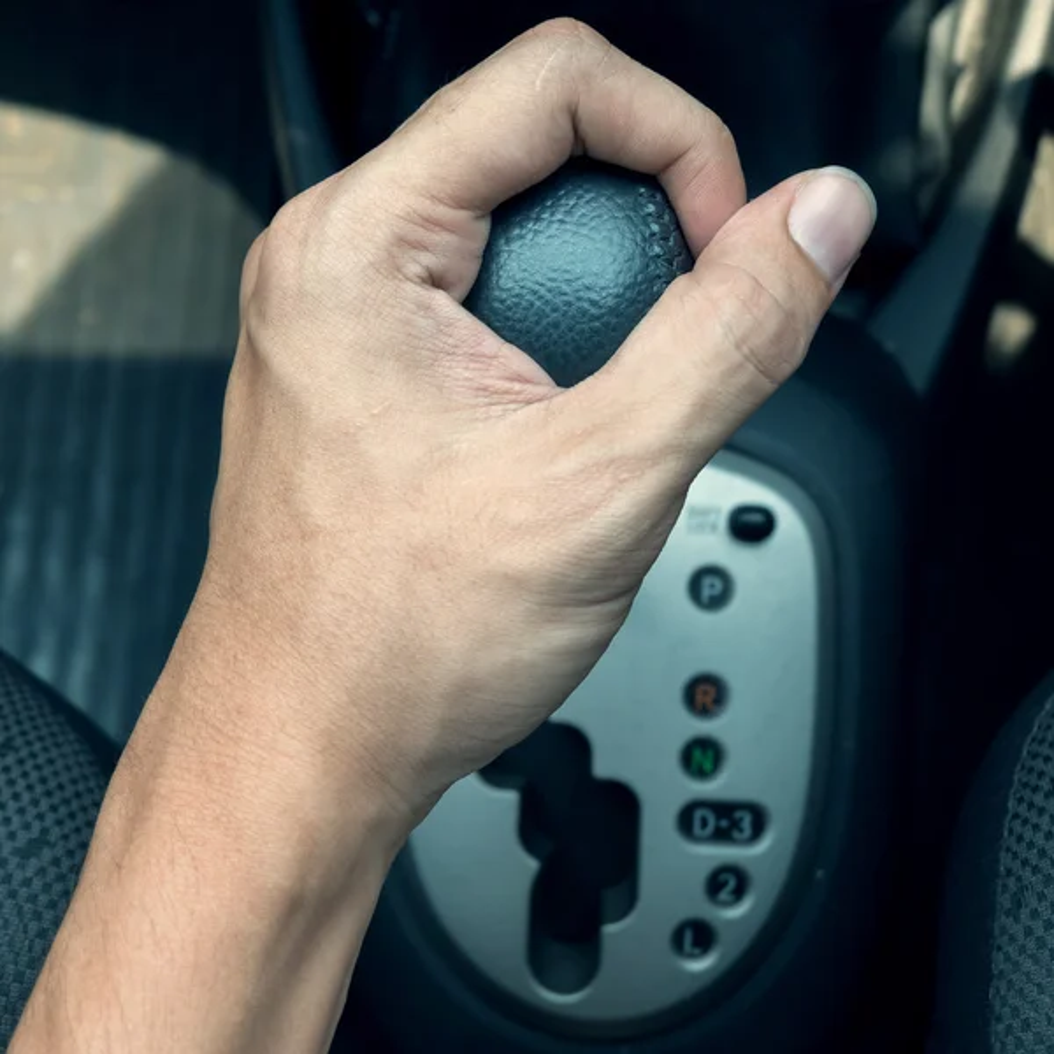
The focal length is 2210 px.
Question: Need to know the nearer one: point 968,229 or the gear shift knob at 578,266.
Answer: gear shift knob at 578,266

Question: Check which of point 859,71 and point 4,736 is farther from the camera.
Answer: point 859,71

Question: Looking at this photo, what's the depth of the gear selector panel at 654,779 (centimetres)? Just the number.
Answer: 61.8

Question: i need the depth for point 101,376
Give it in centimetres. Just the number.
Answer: 82.0

